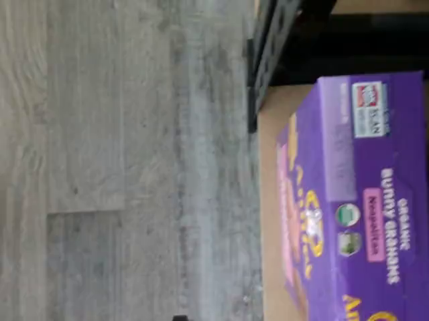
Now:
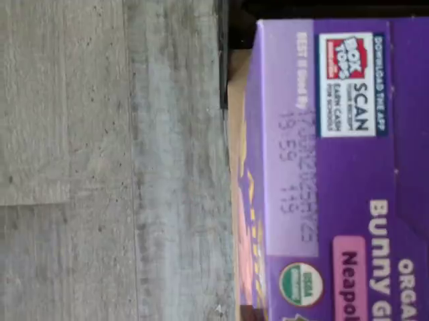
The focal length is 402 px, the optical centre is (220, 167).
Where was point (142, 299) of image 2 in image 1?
[182, 291]
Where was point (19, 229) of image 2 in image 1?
[81, 232]
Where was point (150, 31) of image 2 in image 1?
[191, 71]
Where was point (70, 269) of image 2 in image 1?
[122, 266]
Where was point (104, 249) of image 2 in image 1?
[151, 248]
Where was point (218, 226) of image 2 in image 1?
[245, 229]
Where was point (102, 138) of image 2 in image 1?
[151, 157]
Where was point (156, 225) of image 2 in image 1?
[194, 228]
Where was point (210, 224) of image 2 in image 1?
[238, 227]
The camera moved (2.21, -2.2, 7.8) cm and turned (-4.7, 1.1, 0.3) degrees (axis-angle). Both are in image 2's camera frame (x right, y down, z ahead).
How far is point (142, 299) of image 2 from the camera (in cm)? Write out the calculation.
Same point in image 1: (182, 291)
Lens distortion: small
Without the rotation = (182, 291) rotated by (4.7, -1.1, -0.3) degrees = (176, 256)
Disparity in y = 256 - 299 = -43 px
Pixels from centre = 256 - 167 = 89 px
Depth = (focal length * move down - pixels from centre * move ahead) / disparity = (402 * (-2.2) - 89 * 7.8) / (-43) = (-884.4 - 694.2) / (-43) = -1578.6 / (-43) = 36.7 cm
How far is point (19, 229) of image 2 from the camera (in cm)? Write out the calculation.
Same point in image 1: (81, 232)
Lens distortion: small
Without the rotation = (81, 232) rotated by (4.7, -1.1, -0.3) degrees = (74, 200)
Disparity in x = 74 - 19 = 55 px
Pixels from centre = 74 - 220 = -146 px
Depth = (focal length * move right - pixels from centre * move ahead) / disparity = (402 * 2.21 - (-146) * 7.8) / 55 = (888.42 - (-1138.8)) / 55 = 2027.22 / 55 = 36.9 cm
